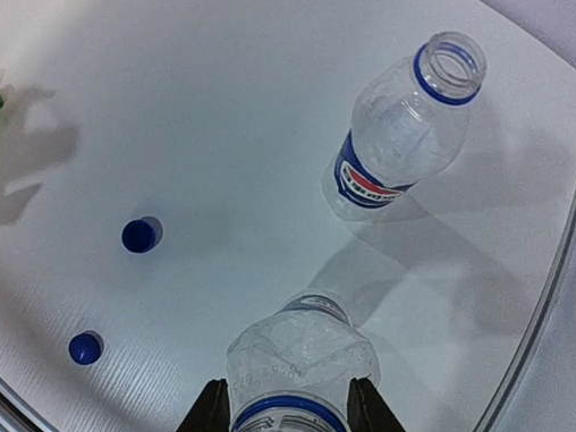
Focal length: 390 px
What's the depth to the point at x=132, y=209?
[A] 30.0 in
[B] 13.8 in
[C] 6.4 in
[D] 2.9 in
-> B
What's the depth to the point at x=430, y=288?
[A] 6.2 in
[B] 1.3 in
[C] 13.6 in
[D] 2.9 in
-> C
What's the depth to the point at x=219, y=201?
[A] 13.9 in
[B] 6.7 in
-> A
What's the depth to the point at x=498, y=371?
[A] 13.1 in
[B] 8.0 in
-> A
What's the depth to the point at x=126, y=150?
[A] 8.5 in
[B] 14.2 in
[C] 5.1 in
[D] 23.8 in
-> B
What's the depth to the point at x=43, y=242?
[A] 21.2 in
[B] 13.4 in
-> B
